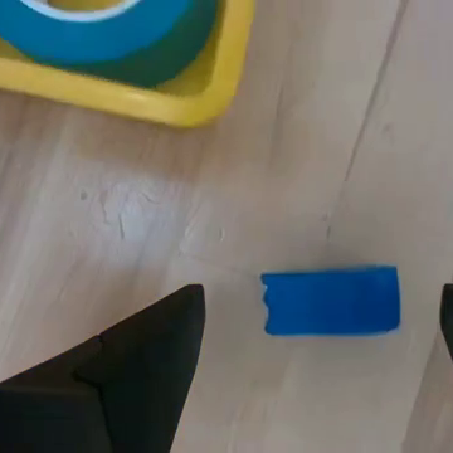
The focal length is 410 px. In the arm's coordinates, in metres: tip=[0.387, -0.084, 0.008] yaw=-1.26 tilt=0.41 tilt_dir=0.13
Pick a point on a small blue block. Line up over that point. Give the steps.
Small blue block: at (340, 301)
Spot straight below the gripper: (325, 301)
Offset right in the image ≈ 0.003 m
Offset up in the image ≈ 0.000 m
Image right, in the arm's axes = (cos(yaw), sin(yaw)) = (cos(-1.26), sin(-1.26)) = (0.306, -0.952)
Image up, in the arm's axes = (-sin(yaw), cos(yaw)) = (0.952, 0.306)
Move = offset right × image right + offset up × image up = 0.003 × (0.306, -0.952) + 0.000 × (0.952, 0.306) = (0.001, -0.003) m
Goal = tip + move = (0.387, -0.084) + (0.001, -0.003) = (0.388, -0.087) m
Length of the move = √(0.001² + (-0.003)²) = 0.003 m
Lined up to begin with (within 0.02 m)? 0.003 < 0.02, so yes
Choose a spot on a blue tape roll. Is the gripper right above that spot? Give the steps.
Blue tape roll: at (130, 43)
Spot straight below the gripper: (325, 301)
Offset right in the image ≈ -0.050 m
Offset up in the image ≈ 0.064 m
Image right, in the arm's axes = (cos(yaw), sin(yaw)) = (cos(-1.26), sin(-1.26)) = (0.306, -0.952)
Image up, in the arm's axes = (-sin(yaw), cos(yaw)) = (0.952, 0.306)
Move = offset right × image right + offset up × image up = -0.050 × (0.306, -0.952) + 0.064 × (0.952, 0.306) = (0.046, 0.067) m
Goal = tip + move = (0.387, -0.084) + (0.046, 0.067) = (0.433, -0.017) m
Length of the move = √(0.046² + 0.067²) = 0.081 m
Lined up (within 0.02 m)? 0.081 ≥ 0.02, so no
